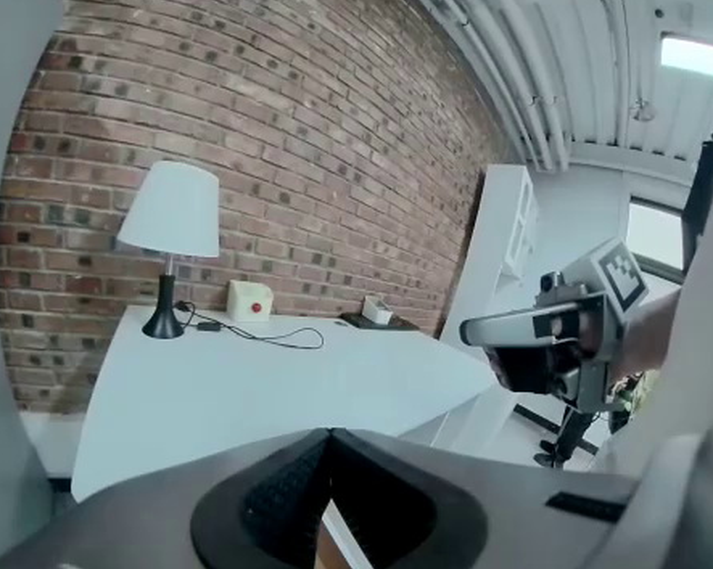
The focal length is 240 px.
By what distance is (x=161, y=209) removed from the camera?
1.126 ft

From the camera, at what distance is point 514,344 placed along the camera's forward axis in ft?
0.631

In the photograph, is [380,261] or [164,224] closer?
[164,224]

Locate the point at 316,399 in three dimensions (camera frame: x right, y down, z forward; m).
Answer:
(-0.069, 0.206, 0.399)

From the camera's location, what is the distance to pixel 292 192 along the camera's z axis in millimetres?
776

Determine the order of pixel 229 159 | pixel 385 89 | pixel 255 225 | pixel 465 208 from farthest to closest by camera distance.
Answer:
pixel 465 208, pixel 385 89, pixel 255 225, pixel 229 159

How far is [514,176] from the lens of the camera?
1.444 m

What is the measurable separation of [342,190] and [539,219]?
7.133ft

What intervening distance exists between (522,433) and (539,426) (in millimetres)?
404

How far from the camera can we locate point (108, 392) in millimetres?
216

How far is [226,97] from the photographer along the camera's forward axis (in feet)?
1.825

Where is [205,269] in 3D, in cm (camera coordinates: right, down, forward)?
(-44.7, -5.4, 64.2)

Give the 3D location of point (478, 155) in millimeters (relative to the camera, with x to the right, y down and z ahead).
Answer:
(874, -923, 1580)

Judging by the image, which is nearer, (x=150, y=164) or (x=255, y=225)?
(x=150, y=164)

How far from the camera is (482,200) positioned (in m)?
1.585

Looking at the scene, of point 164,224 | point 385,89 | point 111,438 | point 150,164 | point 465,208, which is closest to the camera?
point 111,438

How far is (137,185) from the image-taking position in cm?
46.6

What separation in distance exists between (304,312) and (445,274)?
1.056 meters

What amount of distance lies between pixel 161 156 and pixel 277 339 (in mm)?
593

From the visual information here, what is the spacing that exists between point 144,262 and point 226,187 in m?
0.318

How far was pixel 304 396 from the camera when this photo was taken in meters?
0.397

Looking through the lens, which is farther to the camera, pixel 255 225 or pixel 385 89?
pixel 385 89

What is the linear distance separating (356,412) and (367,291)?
77.3cm
